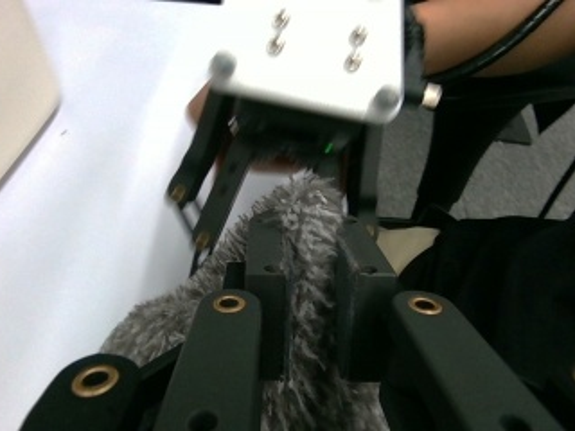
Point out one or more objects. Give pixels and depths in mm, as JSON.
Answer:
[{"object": "fur", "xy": [304, 216], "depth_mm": 102}]

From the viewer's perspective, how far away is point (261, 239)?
0.094m

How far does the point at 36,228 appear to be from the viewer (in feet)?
0.937

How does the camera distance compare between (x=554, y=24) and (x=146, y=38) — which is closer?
(x=554, y=24)

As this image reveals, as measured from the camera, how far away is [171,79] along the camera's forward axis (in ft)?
1.260

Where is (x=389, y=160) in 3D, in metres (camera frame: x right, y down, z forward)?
(0.322, -0.175, 1.262)

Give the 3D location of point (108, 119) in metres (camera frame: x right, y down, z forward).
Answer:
(-0.164, -0.088, 0.349)

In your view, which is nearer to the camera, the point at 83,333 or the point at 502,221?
the point at 83,333

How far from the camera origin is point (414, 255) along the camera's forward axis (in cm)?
43.6

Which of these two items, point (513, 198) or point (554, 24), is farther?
point (513, 198)

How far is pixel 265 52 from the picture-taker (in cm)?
11.7

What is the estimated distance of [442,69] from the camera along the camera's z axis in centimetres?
30.6

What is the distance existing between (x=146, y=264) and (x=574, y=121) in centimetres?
166.2

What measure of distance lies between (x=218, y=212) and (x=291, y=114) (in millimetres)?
51

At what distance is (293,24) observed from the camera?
116 mm

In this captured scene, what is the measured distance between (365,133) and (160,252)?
189 millimetres

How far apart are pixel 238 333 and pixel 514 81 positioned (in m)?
0.435

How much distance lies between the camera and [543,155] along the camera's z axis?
1336 mm
